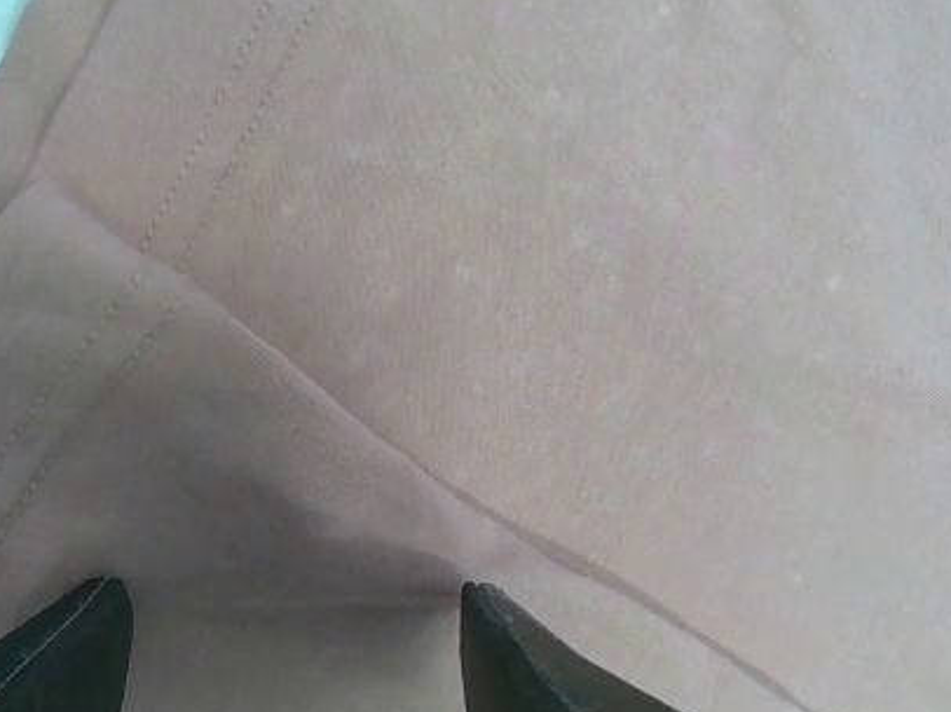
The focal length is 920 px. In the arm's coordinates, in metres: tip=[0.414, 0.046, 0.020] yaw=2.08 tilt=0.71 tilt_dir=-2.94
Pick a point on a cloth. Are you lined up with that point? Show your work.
Cloth: at (589, 249)
Where the gripper would land if lowered straight down: (277, 581)
Error right in the image ≈ 0.058 m
Error up in the image ≈ 0.057 m
Image right, in the arm's axes = (cos(yaw), sin(yaw)) = (cos(2.08), sin(2.08)) = (-0.487, 0.873)
Image up, in the arm's axes = (-sin(yaw), cos(yaw)) = (-0.873, -0.487)
Move = error right × image right + error up × image up = 0.058 × (-0.487, 0.873) + 0.057 × (-0.873, -0.487) = (-0.078, 0.023) m
New position = tip + move = (0.414, 0.046) + (-0.078, 0.023) = (0.336, 0.069) m
Length of the move = √((-0.078)² + 0.023²) = 0.081 m
Lined up (within 0.02 m)? 0.081 ≥ 0.02, so no
